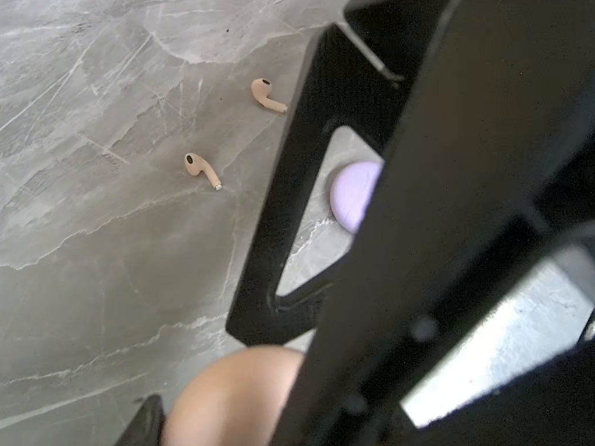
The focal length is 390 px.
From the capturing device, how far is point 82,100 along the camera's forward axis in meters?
0.295

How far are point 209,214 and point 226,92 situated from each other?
0.096 metres

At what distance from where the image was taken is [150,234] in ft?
0.883

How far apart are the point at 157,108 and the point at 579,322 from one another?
324mm

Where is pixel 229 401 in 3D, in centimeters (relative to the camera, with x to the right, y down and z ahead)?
(-1.4, 3.4, 8.1)

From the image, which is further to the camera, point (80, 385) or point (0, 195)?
point (0, 195)

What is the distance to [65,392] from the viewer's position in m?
0.240

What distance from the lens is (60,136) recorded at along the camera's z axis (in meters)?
0.286

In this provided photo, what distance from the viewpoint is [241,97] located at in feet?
0.993

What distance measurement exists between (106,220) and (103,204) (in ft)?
0.039

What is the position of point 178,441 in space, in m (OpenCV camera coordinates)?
(-0.025, 0.041, 0.080)

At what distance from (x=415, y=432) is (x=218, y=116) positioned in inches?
10.50

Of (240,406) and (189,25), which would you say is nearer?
(240,406)

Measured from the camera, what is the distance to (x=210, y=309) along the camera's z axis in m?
0.258

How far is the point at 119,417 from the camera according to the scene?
0.238 meters

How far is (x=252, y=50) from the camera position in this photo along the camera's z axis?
1.032 feet

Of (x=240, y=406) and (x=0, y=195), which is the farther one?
(x=0, y=195)
